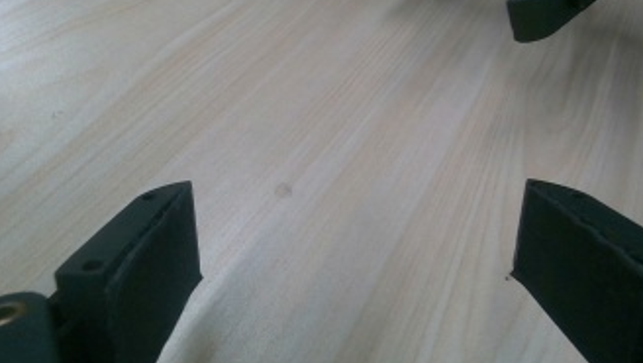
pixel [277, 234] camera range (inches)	5.6
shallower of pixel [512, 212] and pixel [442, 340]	pixel [442, 340]
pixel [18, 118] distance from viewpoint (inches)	5.8
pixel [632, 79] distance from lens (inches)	9.2
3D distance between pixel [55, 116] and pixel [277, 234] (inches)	3.6
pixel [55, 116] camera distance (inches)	6.0
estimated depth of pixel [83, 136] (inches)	5.9
